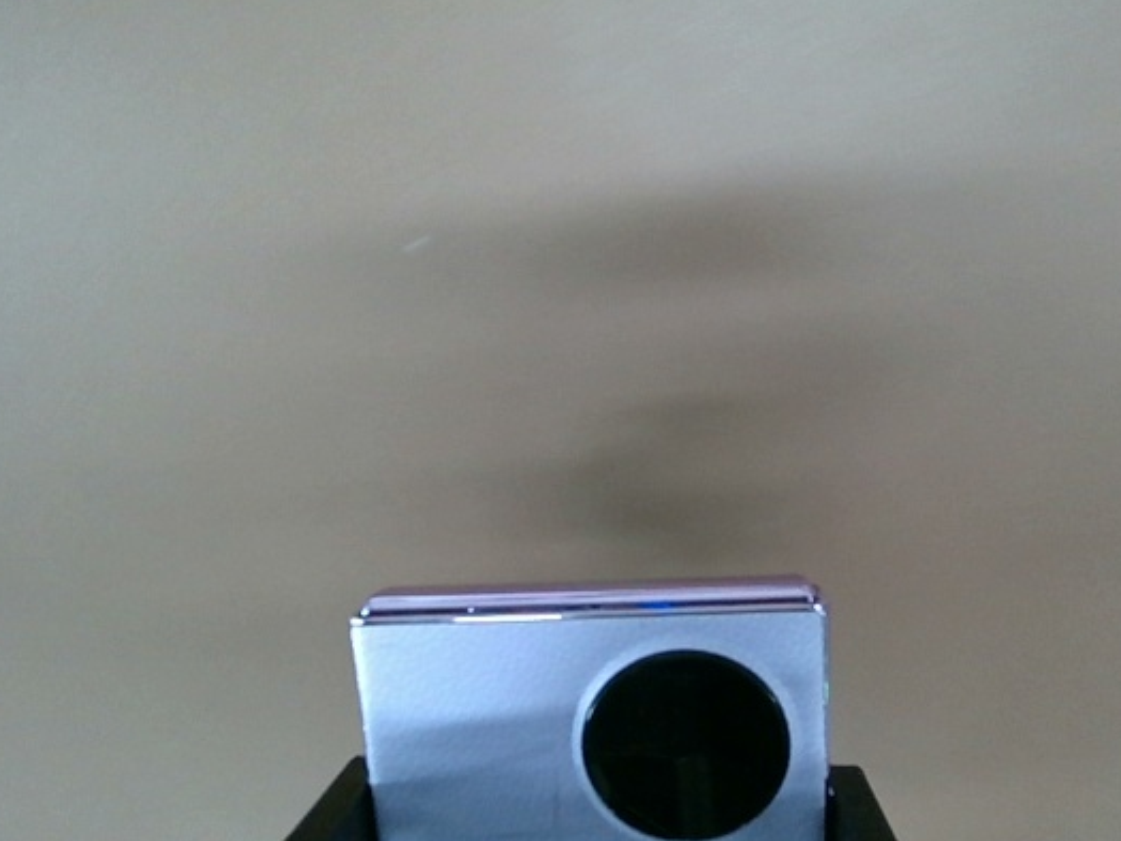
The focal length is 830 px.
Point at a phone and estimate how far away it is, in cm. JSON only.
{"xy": [598, 756], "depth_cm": 12.5}
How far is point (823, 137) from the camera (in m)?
0.28
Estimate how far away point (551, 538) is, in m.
0.35
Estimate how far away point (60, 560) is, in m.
0.37
